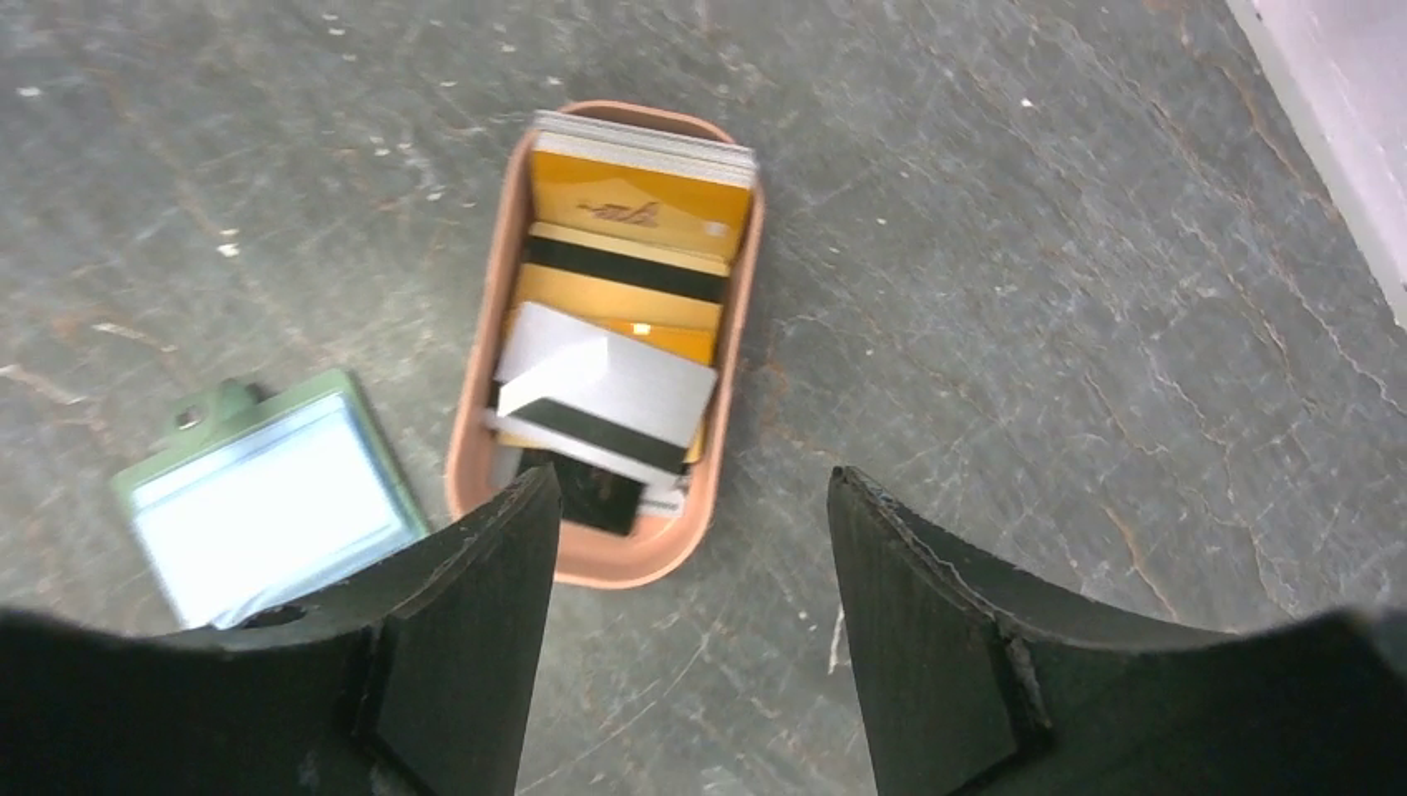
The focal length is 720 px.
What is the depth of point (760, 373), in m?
0.326
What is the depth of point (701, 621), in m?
0.314
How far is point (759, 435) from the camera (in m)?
0.323
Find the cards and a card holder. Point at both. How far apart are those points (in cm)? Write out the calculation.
Cards: at (623, 315), depth ≈ 30.3 cm
Card holder: at (266, 498), depth ≈ 29.6 cm
Difference across the image ≈ 16.6 cm
Depth difference = 30.3 - 29.6 = 0.7 cm
Straight-line distance = sqrt(difference across the image^2 + depth difference^2) = sqrt(16.6^2 + 0.7^2) = 16.6 cm
